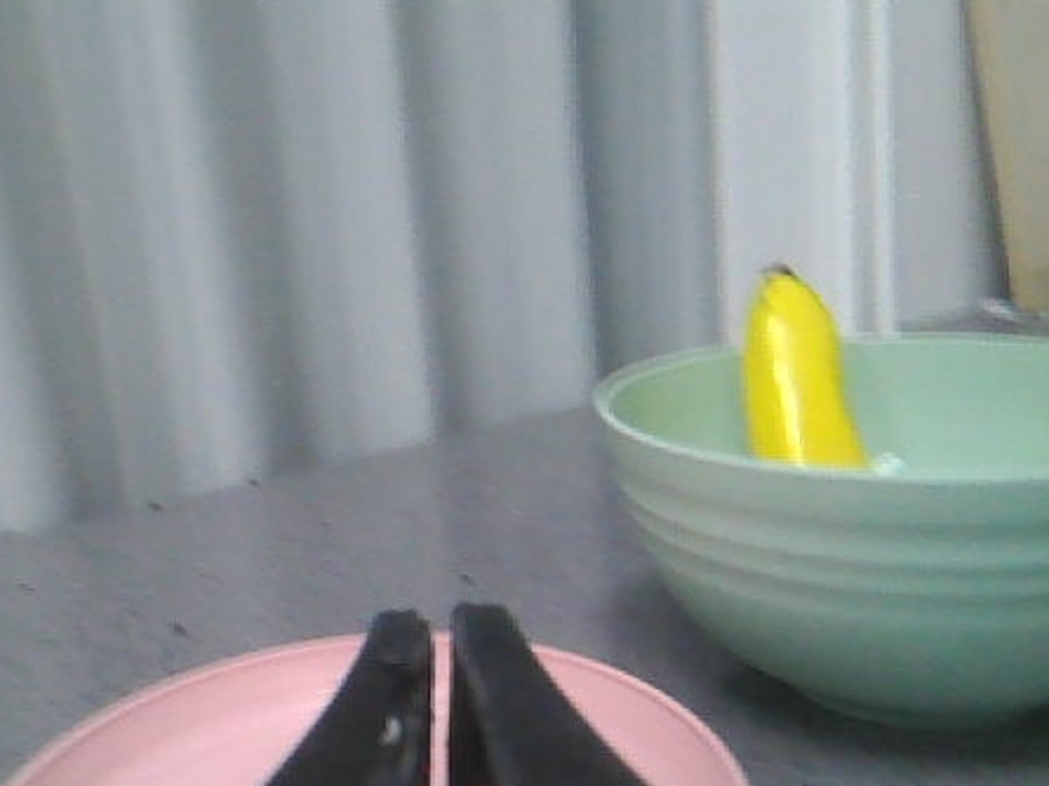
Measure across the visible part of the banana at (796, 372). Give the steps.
Real size ≈ 3.6 cm
Edges: (743, 385), (839, 362)
Apparent size = √((839 − 743)² + (385 − 362)²) = 99 px
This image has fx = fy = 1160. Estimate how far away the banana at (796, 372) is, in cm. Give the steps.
Distance = focal length × real size ÷ apparent size = 1160 × 3.6 ÷ 99 = 42.2 cm
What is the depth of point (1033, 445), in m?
0.438
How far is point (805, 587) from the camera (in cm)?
31.7
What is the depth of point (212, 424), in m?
0.726
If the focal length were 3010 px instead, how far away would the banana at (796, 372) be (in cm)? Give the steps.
Distance = focal length × real size ÷ apparent size = 3010 × 3.6 ÷ 99 = 109.5 cm
